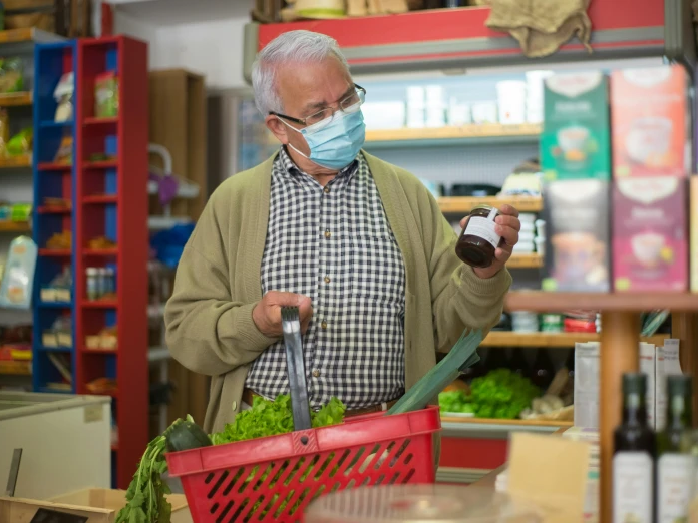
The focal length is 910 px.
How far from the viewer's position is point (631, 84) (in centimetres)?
122

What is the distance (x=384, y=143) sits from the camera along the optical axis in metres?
5.35

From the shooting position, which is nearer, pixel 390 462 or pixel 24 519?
pixel 390 462

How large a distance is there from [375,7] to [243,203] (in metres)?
2.72

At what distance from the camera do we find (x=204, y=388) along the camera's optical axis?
6.74 m

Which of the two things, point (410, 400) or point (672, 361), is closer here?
point (410, 400)

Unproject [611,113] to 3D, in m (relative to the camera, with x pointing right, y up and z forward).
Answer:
(0.35, 0.20, 1.23)

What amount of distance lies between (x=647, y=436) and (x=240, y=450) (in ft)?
2.05

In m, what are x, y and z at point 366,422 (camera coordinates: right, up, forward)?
(0.03, -0.26, 1.48)

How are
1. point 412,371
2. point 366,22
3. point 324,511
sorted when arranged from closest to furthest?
point 324,511 → point 412,371 → point 366,22

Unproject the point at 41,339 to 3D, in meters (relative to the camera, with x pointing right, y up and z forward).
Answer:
(-2.00, -0.50, 5.95)

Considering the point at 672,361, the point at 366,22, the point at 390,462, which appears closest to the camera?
the point at 390,462

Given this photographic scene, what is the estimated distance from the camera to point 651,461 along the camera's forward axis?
3.92 ft

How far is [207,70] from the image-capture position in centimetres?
698

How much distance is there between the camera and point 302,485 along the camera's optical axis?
4.88 ft

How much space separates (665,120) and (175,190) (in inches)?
208

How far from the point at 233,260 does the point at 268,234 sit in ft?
0.39

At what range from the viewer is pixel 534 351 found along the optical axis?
18.1 ft

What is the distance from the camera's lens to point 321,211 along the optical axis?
2436 millimetres

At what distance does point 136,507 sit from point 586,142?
1.17 metres

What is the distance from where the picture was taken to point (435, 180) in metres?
5.60

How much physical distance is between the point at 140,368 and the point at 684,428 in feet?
16.6

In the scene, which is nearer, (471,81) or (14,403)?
(14,403)
